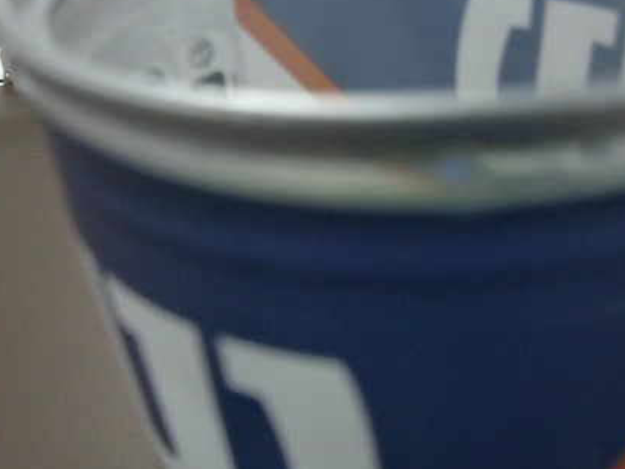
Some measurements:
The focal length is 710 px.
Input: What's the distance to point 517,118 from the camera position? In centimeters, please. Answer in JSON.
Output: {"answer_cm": 12.7}
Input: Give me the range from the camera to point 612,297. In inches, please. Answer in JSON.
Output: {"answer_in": 5.6}
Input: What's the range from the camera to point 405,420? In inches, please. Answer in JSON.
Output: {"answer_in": 5.0}
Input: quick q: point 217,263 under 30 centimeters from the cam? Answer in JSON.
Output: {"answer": true}
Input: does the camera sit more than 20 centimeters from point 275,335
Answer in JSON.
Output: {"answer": false}
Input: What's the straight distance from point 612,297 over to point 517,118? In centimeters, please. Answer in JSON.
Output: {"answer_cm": 4.3}
